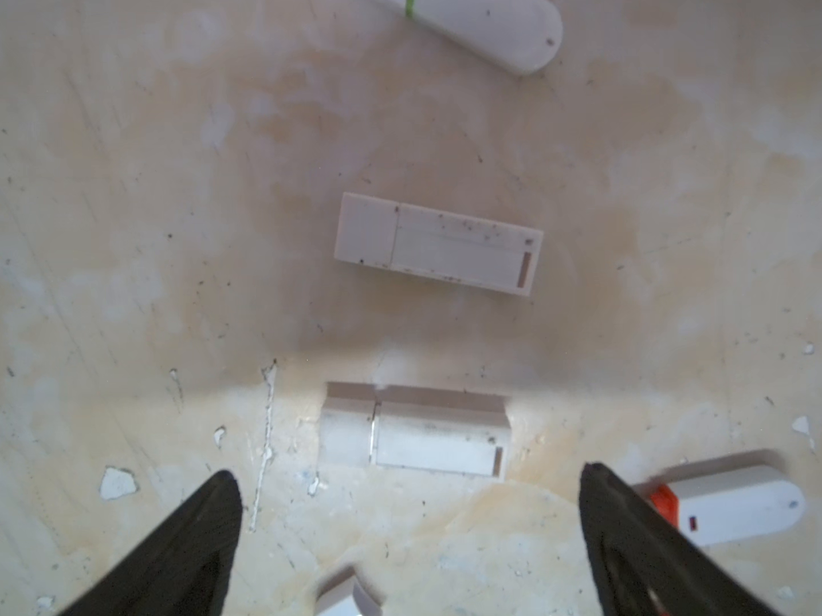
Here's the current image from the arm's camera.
Question: Which horizontal and vertical shift centers the end effector on the white block at <392, 235> in cm? Just the number. Count left and up as positive.
Answer: (+0.5, +4.7)

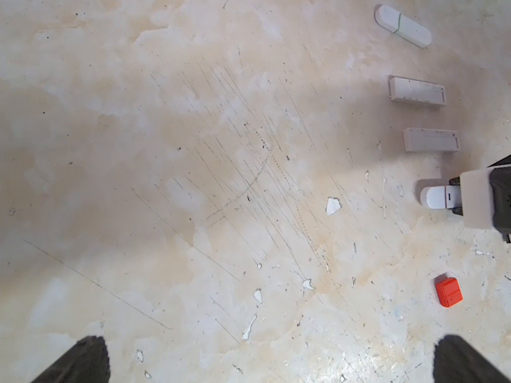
Question: Which horizontal and vertical shift centers the end effector on the white block at <409, 90> in cm? Just the number. Count left and up as positive.
Answer: (-12.2, +0.5)

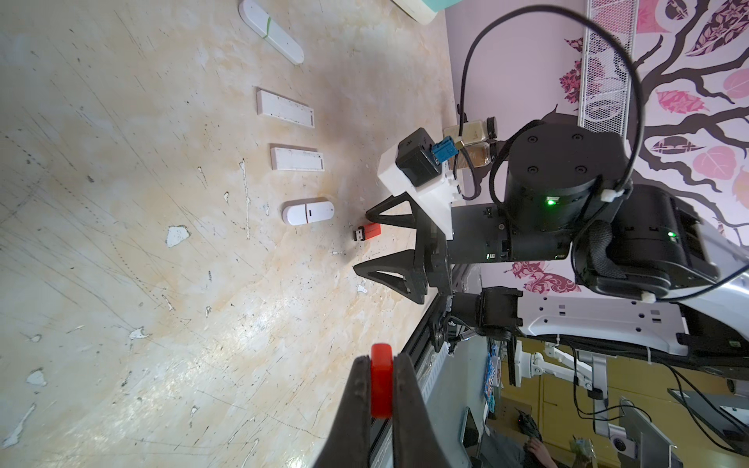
Question: Which horizontal and vertical shift centers the end effector on the small red plastic cap at <380, 355> in cm? Just the number. Use signs: + is left and up.
Answer: (-0.1, +1.1)

